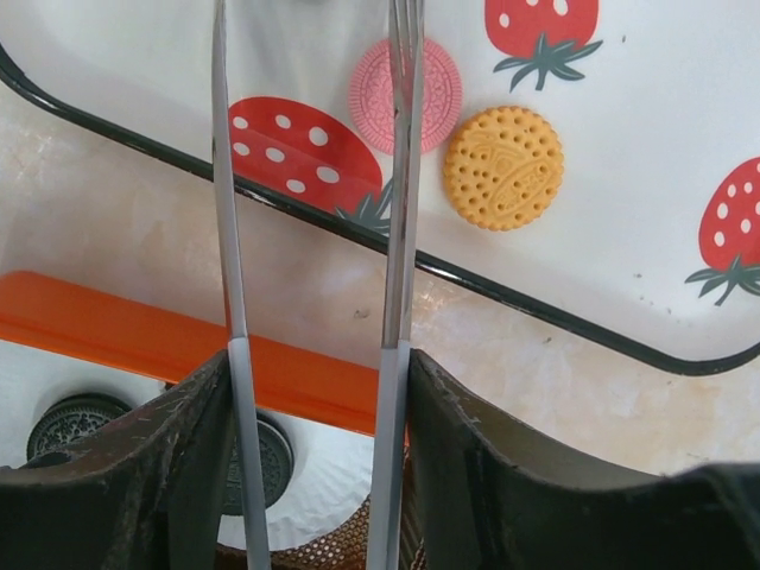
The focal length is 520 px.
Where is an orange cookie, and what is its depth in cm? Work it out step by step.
Position in the image: (501, 171)
Edge pixels: (502, 107), (502, 229)
Span in pixels = 229 - 107 = 122 px
Real span ≈ 4.8 cm
Depth = focal length * real span / span in pixels = 520 * 4.8 / 122 = 20.5 cm
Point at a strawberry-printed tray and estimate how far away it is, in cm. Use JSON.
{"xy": [670, 258], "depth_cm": 22.5}
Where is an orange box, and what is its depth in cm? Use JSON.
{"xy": [30, 309], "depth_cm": 17.5}
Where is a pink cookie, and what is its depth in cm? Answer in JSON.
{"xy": [372, 74], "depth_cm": 19.9}
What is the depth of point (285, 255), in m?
0.216
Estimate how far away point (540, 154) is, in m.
0.202
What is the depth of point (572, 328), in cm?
21.5
